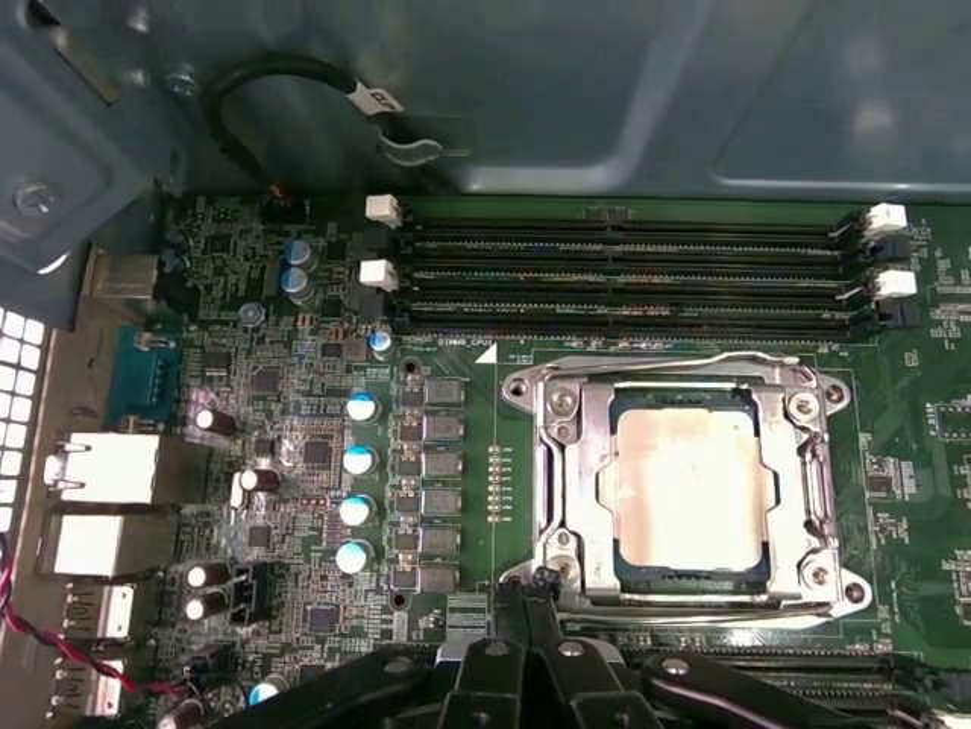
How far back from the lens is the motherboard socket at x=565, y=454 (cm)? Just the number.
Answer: 17.1
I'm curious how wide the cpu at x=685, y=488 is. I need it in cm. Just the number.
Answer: 4.6
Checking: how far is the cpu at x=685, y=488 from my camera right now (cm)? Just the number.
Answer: 16.6
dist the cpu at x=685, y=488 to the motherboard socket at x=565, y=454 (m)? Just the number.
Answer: 0.034
